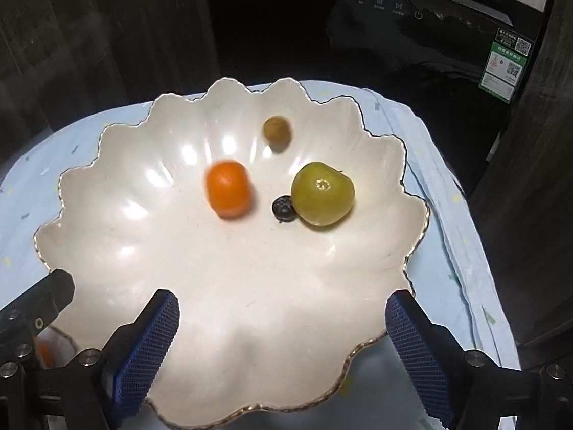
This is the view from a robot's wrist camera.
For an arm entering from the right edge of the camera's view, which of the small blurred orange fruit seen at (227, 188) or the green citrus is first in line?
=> the green citrus
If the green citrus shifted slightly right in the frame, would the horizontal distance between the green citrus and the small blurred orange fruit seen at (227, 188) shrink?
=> no
